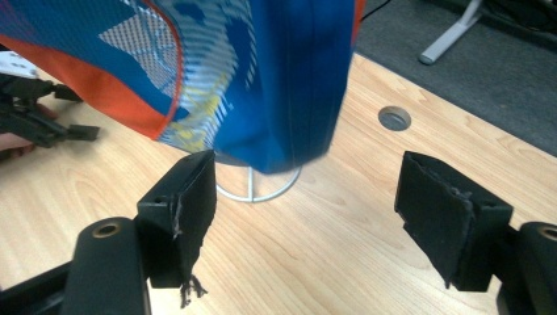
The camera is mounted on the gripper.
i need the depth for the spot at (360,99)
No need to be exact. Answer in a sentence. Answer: The camera is 46 centimetres from the spot at (360,99).
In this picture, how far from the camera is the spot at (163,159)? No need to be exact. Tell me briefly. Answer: 42 centimetres.
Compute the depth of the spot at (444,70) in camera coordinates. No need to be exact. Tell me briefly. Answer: Looks like 136 centimetres.
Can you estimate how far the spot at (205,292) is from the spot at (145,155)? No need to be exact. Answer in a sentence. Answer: It's about 22 centimetres.
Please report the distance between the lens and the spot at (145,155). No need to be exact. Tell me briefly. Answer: 42 centimetres, roughly.
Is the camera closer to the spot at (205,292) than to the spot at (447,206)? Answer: No
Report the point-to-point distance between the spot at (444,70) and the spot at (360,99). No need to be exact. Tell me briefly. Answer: 116 centimetres
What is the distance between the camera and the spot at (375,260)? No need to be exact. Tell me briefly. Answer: Around 33 centimetres.
